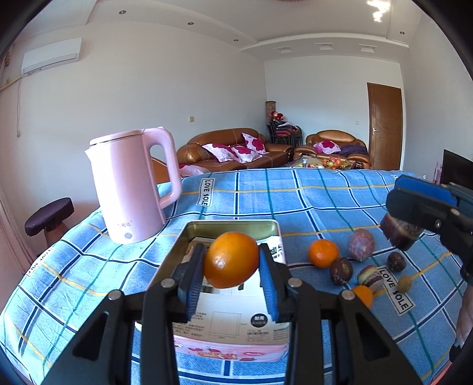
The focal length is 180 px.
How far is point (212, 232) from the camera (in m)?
0.307
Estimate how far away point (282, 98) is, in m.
3.872
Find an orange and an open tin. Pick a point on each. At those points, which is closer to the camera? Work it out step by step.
Orange: at (231, 259), depth ~ 10.2 cm
Open tin: at (230, 226), depth ~ 29.6 cm
Depths: 10.2 < 29.6
Closer: orange
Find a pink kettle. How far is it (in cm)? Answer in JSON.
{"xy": [131, 186], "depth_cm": 30.2}
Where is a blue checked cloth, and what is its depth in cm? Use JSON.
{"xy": [310, 201], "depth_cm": 39.2}
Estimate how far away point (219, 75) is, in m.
2.786
